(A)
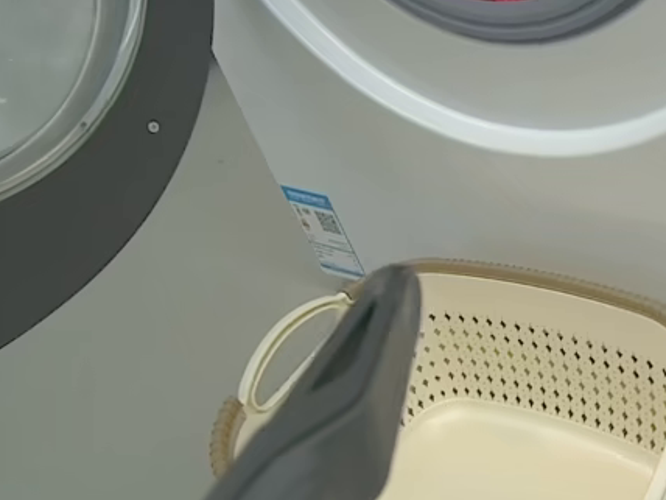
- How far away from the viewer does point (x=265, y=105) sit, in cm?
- 67.1 cm.
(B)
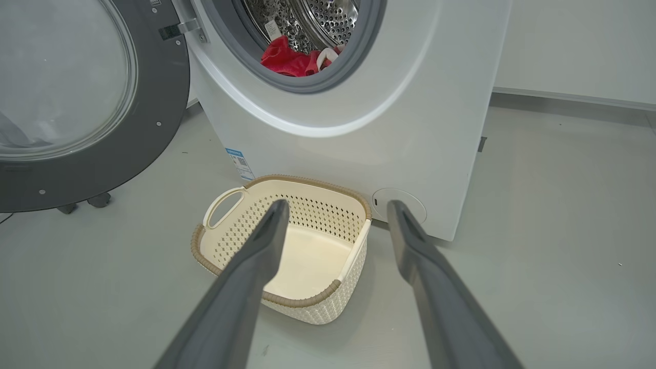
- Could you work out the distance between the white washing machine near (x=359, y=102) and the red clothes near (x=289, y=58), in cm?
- 16.9 cm.
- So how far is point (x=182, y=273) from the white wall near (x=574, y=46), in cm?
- 111.8 cm.
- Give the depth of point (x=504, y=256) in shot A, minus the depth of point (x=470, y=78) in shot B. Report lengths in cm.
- 30.5 cm.
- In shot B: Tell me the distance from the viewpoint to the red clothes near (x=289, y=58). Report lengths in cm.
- 45.6 cm.
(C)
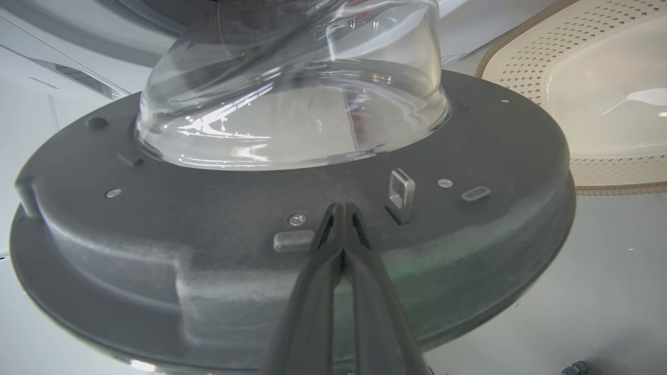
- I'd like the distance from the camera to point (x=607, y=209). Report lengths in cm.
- 37.0 cm.
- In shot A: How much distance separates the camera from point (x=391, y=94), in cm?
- 57.8 cm.
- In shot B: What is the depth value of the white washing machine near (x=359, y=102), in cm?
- 39.4 cm.
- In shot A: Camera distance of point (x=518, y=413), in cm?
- 60.2 cm.
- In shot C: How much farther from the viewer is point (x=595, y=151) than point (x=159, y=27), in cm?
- 10.1 cm.
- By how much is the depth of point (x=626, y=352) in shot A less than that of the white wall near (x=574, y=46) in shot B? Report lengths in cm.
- 11.9 cm.
